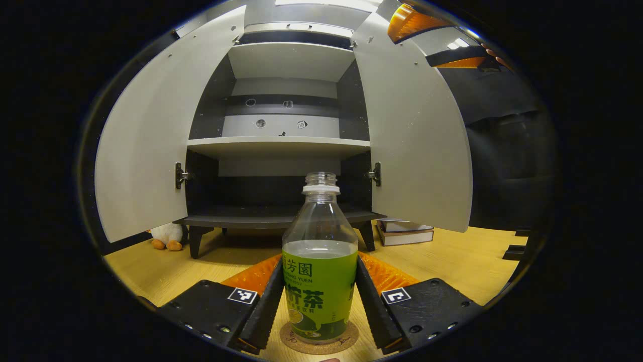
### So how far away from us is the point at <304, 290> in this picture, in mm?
89

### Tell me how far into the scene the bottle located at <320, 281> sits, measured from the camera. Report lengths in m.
0.089

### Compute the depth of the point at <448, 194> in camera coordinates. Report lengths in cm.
17.3

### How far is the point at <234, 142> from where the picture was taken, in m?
0.286

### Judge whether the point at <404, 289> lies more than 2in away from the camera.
Yes

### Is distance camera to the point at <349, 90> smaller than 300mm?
No

